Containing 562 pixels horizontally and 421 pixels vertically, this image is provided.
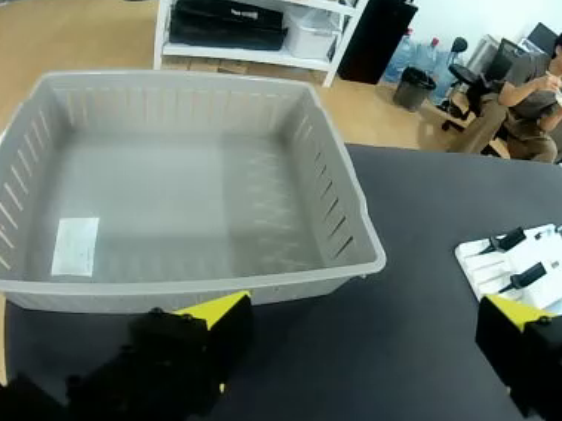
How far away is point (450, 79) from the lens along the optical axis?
2167 mm

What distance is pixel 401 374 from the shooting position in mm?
239

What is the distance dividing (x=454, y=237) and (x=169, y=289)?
340 millimetres

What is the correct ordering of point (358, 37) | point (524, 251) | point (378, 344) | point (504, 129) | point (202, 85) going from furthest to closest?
point (358, 37) > point (504, 129) > point (524, 251) > point (202, 85) > point (378, 344)

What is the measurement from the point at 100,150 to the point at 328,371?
0.323 meters

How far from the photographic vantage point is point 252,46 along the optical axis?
1.781 meters

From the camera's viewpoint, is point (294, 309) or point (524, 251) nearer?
point (294, 309)

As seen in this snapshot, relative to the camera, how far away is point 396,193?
15.12 inches

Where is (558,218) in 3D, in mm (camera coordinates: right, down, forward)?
(554, 31, 450)

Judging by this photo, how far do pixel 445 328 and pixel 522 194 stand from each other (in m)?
0.383

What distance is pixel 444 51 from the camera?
212.4cm

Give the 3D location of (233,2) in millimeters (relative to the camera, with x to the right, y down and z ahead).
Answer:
(-400, -1331, 1718)

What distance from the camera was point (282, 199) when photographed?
0.345 meters

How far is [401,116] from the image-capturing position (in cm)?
196.0

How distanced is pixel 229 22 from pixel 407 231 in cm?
177.8

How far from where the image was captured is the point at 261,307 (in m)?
0.259

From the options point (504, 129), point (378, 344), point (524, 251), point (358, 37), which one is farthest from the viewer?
point (358, 37)

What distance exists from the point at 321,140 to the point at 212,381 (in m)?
0.268

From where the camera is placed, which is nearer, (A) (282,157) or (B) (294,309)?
(B) (294,309)

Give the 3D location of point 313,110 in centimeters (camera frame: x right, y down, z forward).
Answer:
(3.3, -11.0, 33.1)

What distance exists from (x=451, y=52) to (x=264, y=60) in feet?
4.982

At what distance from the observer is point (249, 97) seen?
34.9 centimetres

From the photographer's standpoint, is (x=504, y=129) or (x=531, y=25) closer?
(x=504, y=129)
